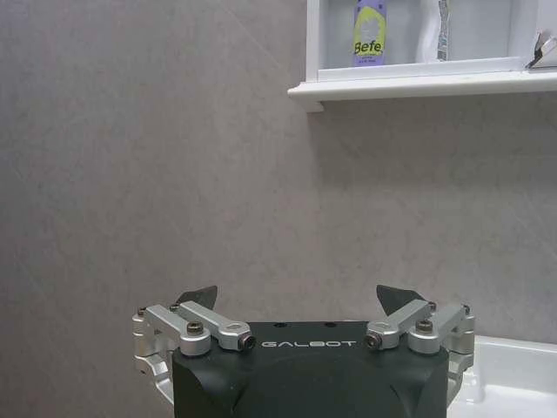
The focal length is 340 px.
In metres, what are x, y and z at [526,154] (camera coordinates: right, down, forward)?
(0.369, -0.088, 0.507)

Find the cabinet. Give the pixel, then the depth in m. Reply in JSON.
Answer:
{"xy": [419, 86], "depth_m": 0.428}

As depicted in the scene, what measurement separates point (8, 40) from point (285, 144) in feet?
2.258

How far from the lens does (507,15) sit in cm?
50.1

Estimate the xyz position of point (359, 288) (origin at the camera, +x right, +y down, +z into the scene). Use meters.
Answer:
(0.138, 0.133, 0.601)

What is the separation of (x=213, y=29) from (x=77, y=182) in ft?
1.438

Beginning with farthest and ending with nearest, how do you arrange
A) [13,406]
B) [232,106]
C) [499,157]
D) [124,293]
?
[13,406] → [124,293] → [232,106] → [499,157]

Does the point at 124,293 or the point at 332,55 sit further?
the point at 124,293

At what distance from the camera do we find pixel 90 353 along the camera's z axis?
784 millimetres

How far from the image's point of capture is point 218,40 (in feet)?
2.056

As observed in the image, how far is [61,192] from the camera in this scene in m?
0.759

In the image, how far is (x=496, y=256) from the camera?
53.2 centimetres

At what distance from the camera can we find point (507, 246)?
52.6 centimetres

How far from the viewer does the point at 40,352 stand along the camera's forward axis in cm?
82.4

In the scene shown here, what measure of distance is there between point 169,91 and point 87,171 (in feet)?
0.851

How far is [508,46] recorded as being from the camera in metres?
0.495

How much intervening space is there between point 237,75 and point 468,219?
46.8 cm

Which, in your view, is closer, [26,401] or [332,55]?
[332,55]
